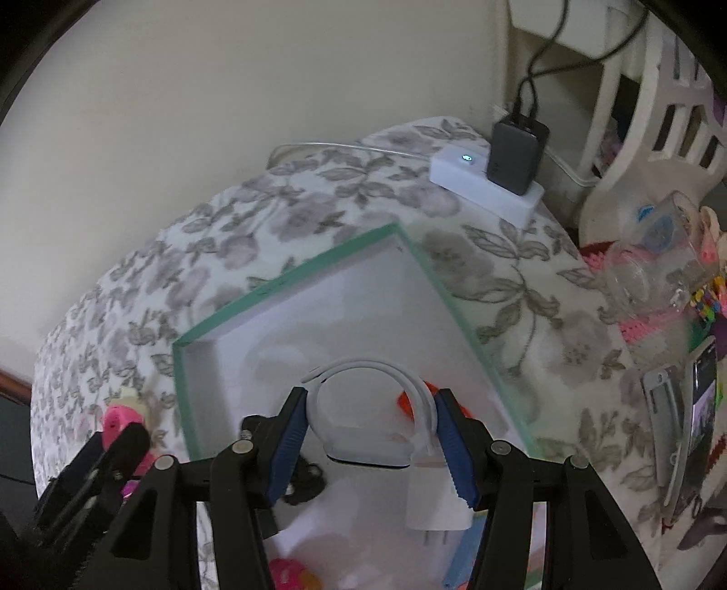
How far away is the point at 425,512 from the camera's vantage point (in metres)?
0.14

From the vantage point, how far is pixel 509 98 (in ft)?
1.00

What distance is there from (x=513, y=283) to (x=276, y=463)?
21.6 centimetres

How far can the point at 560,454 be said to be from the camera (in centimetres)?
15.1

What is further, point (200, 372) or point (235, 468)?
point (200, 372)

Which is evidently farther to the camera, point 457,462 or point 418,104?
point 418,104

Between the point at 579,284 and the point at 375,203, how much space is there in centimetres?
21.4

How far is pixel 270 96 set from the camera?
267 millimetres

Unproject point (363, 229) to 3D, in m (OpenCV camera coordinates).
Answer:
(-0.005, -0.086, 0.258)

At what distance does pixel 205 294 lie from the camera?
0.27 metres

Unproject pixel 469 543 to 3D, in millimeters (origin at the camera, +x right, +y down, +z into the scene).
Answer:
(64, 143, 127)

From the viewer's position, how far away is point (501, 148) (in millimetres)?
180

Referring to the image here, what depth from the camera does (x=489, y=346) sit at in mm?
195

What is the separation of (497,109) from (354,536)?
57.1 cm

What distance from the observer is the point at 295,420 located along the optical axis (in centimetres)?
9.3

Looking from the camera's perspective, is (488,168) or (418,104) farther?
(418,104)

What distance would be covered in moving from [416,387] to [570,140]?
1.180 ft
